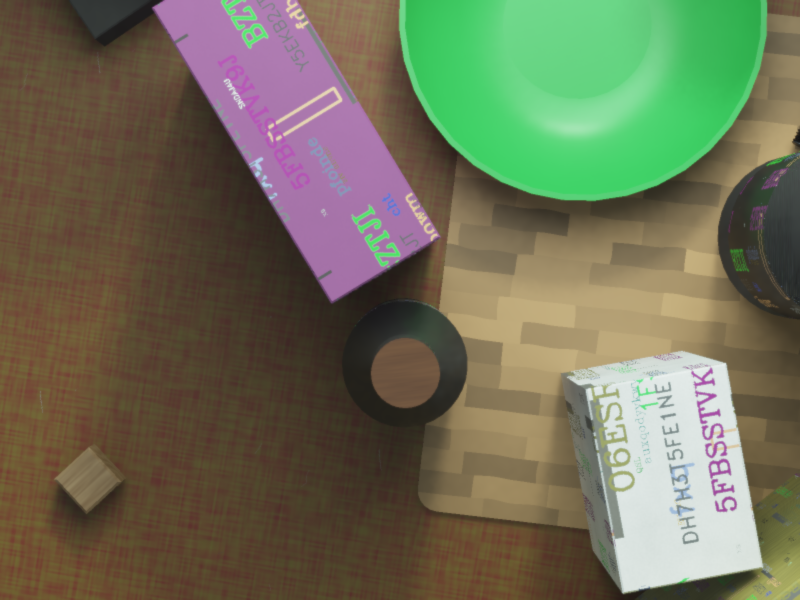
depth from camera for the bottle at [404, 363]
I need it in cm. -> 99.2
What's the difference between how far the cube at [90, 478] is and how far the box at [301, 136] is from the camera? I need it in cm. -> 19.0
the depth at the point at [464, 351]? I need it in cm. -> 108.3
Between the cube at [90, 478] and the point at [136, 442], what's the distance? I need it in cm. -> 3.7
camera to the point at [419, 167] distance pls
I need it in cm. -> 122.5
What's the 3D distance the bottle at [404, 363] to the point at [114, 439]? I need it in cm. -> 28.5
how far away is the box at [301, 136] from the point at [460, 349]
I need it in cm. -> 13.7
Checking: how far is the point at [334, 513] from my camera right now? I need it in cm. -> 122.7
